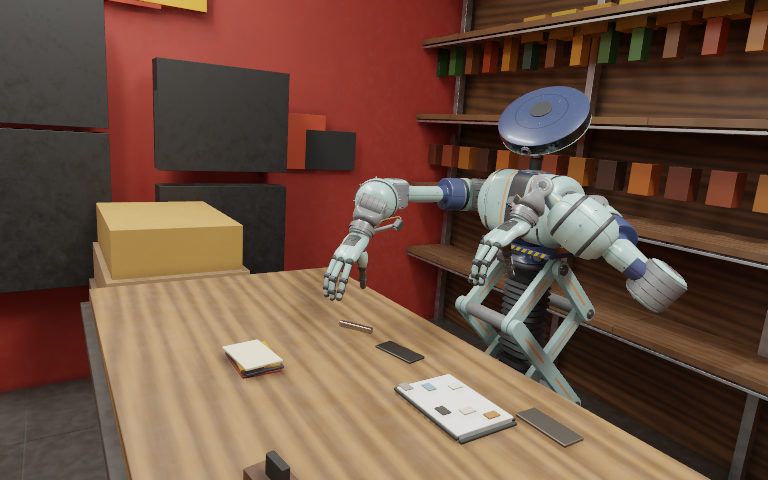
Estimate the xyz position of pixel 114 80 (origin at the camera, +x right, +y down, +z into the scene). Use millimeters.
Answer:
(-1225, -725, 2347)

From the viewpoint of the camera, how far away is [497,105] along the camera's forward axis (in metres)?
3.172

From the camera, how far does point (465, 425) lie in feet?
2.863

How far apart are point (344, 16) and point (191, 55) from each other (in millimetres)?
876

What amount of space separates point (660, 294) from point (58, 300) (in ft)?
8.182

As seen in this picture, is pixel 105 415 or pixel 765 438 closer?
pixel 105 415

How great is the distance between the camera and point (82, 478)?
1.849 m

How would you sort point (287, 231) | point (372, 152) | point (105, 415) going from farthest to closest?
point (372, 152) > point (287, 231) > point (105, 415)

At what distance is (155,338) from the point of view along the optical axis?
3.793 feet

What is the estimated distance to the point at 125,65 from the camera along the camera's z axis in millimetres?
2357

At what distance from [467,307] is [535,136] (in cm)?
56.9

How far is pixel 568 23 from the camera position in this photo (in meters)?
2.284

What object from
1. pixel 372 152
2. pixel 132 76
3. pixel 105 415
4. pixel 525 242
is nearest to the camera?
pixel 105 415

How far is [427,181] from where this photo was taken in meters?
3.418

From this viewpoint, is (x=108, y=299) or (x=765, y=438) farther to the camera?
(x=765, y=438)

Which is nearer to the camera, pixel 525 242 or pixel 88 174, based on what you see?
pixel 525 242

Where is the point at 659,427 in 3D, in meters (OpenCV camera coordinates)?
(1.288, 0.876, 2.413)

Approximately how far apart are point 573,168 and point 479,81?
3.684ft

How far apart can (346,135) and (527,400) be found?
2239mm

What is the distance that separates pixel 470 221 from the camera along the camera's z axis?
3.435 meters

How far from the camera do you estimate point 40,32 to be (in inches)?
77.21

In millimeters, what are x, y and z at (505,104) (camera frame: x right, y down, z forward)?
(733, -818, 3116)

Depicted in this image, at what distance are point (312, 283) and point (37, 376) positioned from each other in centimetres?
169.0
